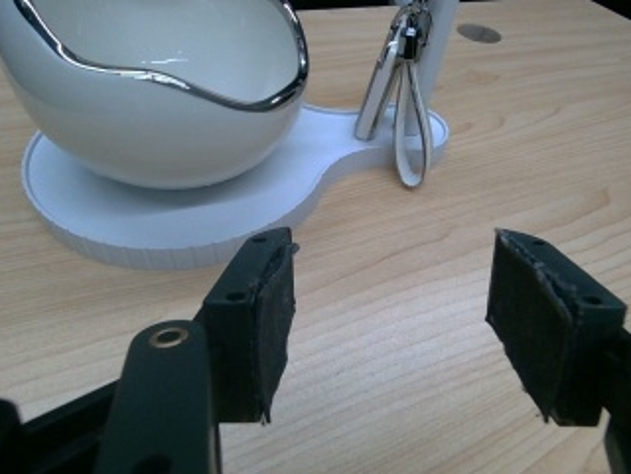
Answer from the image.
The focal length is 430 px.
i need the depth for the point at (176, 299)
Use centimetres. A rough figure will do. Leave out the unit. 21
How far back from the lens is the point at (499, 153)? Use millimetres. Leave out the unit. 303
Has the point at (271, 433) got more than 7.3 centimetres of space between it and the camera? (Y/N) Y.
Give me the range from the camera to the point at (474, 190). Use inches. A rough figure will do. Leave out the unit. 11
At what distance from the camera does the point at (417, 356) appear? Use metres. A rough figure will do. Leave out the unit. 0.19
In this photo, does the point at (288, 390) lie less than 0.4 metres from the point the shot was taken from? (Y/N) Y.
